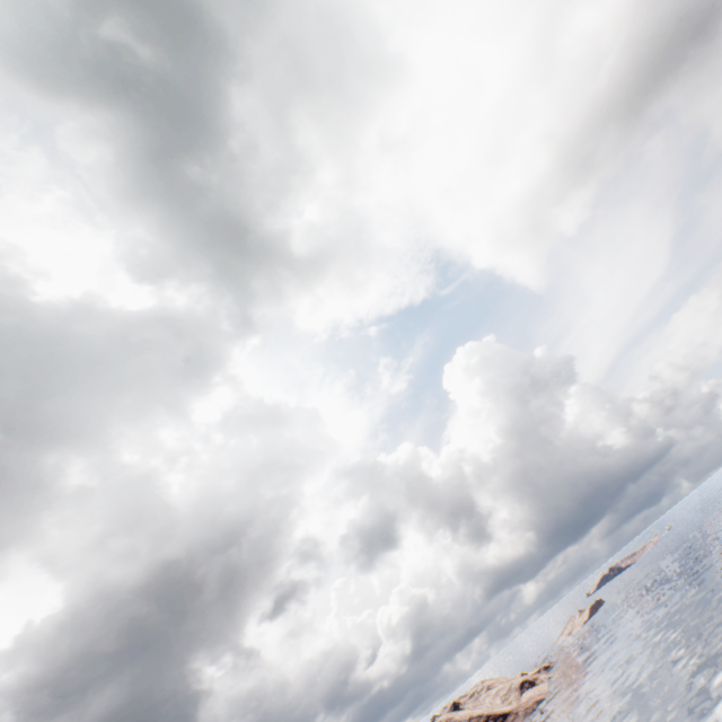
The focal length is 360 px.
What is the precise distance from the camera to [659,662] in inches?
2448

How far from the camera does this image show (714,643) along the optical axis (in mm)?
53844

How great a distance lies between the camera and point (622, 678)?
68625 millimetres

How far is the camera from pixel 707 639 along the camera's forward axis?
5672 centimetres

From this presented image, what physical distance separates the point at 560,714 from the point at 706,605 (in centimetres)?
3779

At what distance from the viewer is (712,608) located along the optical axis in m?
65.8

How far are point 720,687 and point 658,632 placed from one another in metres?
41.7

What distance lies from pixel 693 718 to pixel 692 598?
165ft

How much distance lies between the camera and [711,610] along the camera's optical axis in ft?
214

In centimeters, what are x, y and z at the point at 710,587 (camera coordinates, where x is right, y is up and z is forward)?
(7399, -4793, 7650)

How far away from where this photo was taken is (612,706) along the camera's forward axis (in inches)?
2404

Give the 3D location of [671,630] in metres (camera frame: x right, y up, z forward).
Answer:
(61.45, -53.20, 71.38)

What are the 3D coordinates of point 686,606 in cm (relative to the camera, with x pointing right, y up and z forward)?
(6942, -5234, 7700)

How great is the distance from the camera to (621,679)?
68562mm

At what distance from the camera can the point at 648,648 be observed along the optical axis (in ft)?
238
